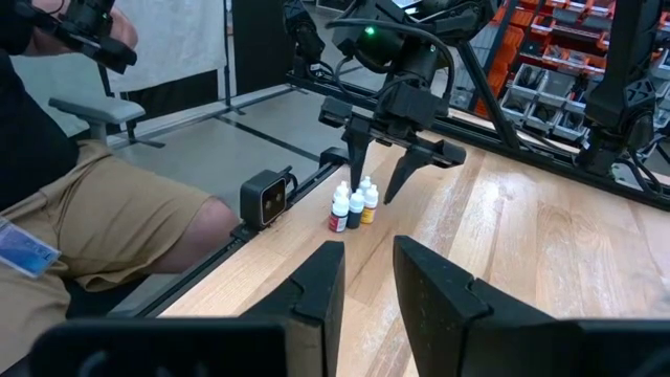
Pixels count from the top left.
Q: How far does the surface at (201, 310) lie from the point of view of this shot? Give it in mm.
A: The surface at (201, 310) sits about 276 mm away.
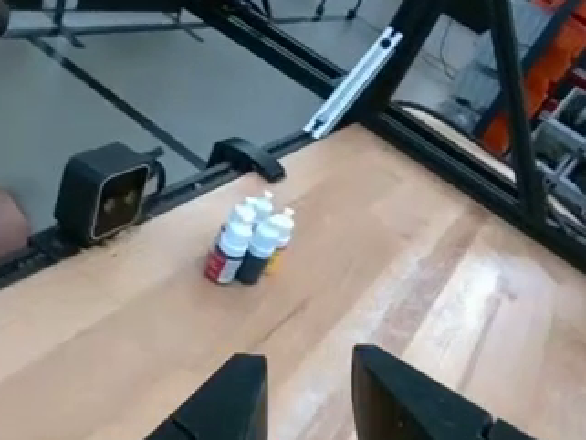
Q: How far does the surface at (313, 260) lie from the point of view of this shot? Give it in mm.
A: The surface at (313, 260) sits about 439 mm away.
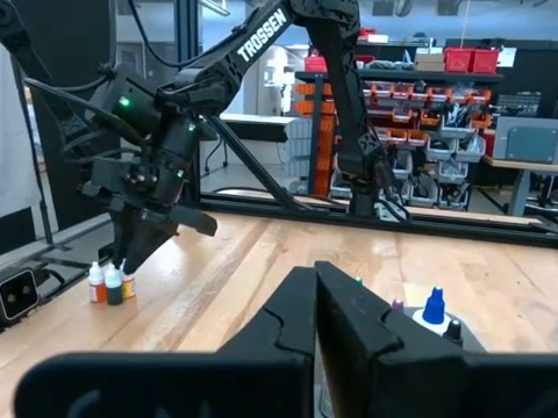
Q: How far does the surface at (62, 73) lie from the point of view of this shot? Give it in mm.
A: The surface at (62, 73) sits about 2327 mm away.
